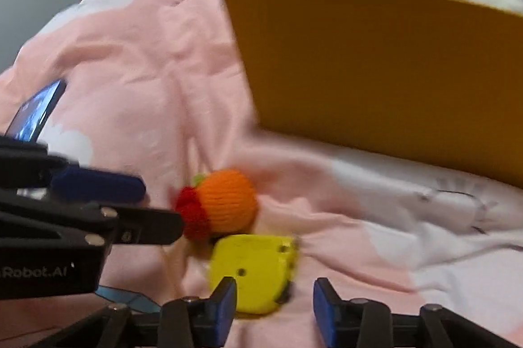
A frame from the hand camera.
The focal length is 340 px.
the orange crochet ball seen at (228,197), width
1) 36 millimetres
2) 23 millimetres
1) 36 millimetres
The orange crochet ball seen at (228,197) and the orange box: which of them is farther from the lens?
1) the orange crochet ball
2) the orange box
1) the orange crochet ball
